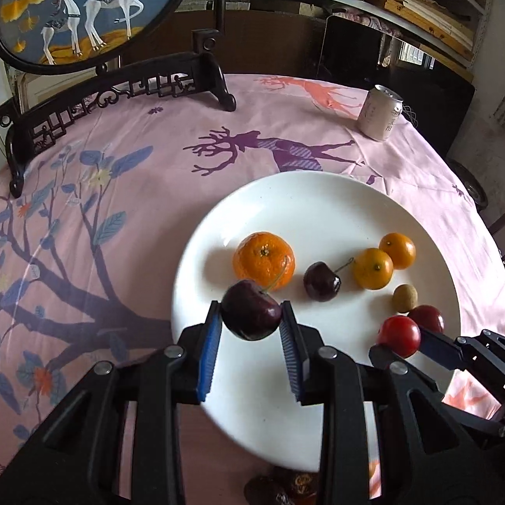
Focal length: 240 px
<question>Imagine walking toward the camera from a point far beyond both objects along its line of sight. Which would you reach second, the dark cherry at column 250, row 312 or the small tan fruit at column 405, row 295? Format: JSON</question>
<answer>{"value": "the dark cherry"}</answer>
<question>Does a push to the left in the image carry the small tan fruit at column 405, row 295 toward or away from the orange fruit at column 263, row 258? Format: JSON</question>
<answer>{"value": "toward"}</answer>
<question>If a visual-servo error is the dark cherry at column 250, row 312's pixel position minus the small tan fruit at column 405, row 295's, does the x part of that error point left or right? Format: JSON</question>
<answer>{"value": "left"}</answer>
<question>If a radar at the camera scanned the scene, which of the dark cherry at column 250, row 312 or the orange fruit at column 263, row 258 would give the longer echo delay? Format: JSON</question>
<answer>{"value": "the orange fruit"}</answer>
